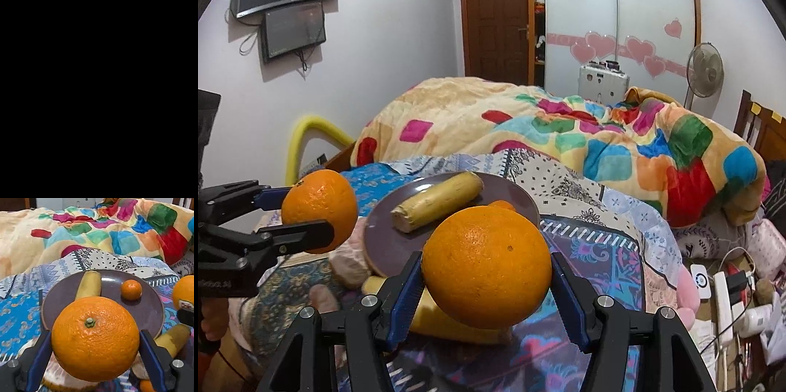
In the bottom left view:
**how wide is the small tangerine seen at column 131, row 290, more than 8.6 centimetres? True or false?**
false

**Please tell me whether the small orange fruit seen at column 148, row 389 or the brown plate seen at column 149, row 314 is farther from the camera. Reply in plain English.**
Farther: the brown plate

